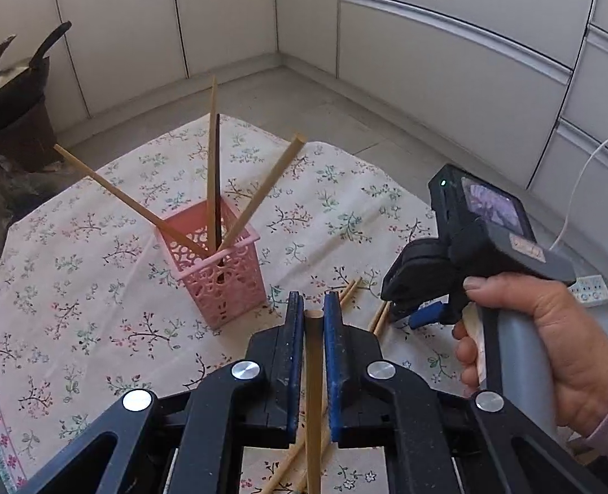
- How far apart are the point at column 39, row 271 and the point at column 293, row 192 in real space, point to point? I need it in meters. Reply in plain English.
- A straight line from the point at column 39, row 271 to the point at column 293, row 192 would be 0.374 m long.
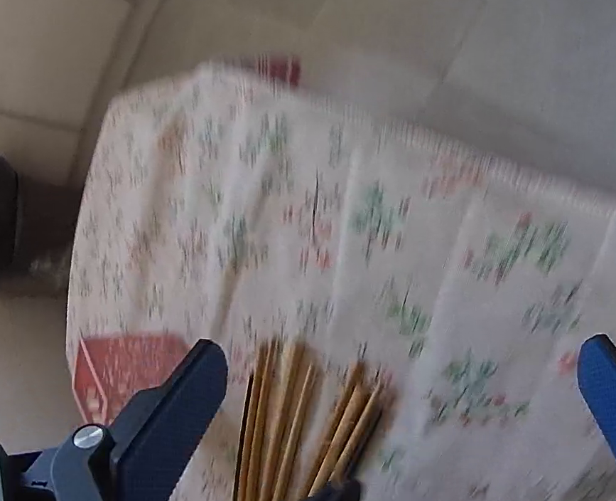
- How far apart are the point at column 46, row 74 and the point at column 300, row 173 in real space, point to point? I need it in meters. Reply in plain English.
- A straight line from the point at column 46, row 74 to the point at column 300, row 173 would be 1.094 m long.
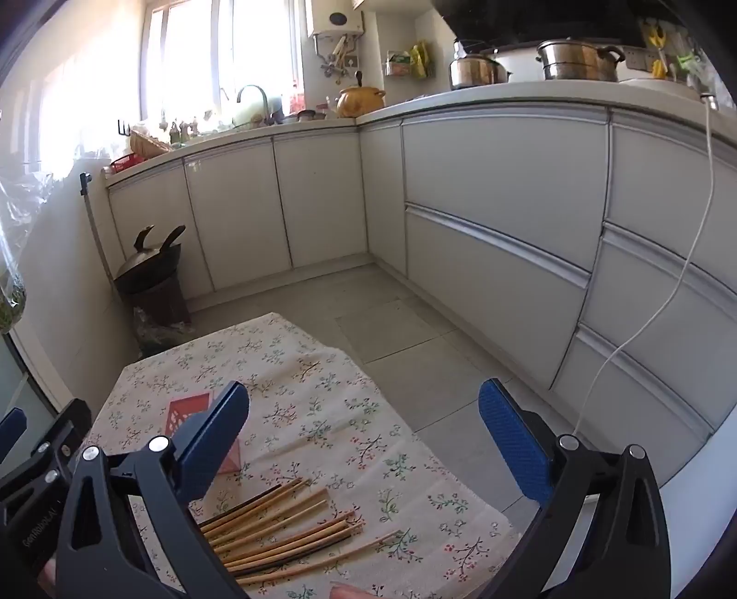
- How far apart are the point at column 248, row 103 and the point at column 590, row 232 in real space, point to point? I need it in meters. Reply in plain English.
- A straight line from the point at column 248, row 103 to the point at column 590, row 232 would be 1.603 m long.
